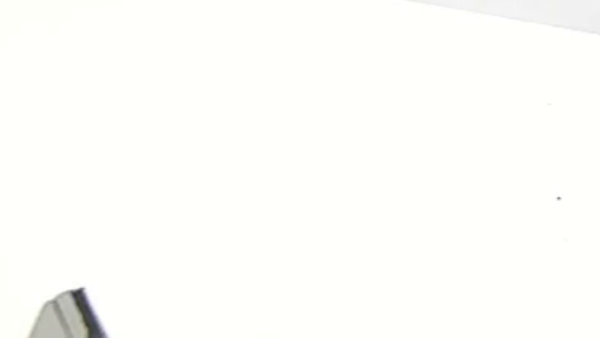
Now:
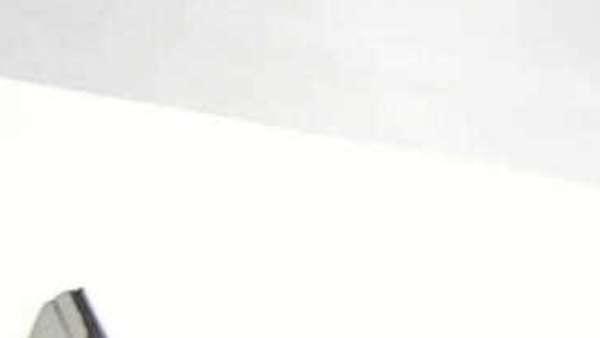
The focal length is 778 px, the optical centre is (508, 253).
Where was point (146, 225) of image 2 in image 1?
[243, 87]
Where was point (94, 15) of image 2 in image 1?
out of view
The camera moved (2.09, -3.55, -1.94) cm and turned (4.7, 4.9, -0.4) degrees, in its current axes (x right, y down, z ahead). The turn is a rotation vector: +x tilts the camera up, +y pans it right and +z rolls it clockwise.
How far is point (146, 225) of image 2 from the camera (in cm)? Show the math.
Match in image 1: (243, 87)
Lens distortion: small
Without the rotation = (243, 87) rotated by (-4.7, -4.9, 0.4) degrees = (172, 146)
Parallax in y = 146 − 225 = -79 px
Pixels from centre = 146 − 253 = -107 px
Depth = (focal length × move down − pixels from centre × move ahead) / parallax = (778 × (-3.55) − (-107) × (-1.94)) / (-79) = (-2761.9 − 207.58) / (-79) = -2969.48 / (-79) = 37.6 cm
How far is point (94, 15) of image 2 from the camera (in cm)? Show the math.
Match in image 1: out of view, so can't triangulate
Depth ≈ 143.5 cm
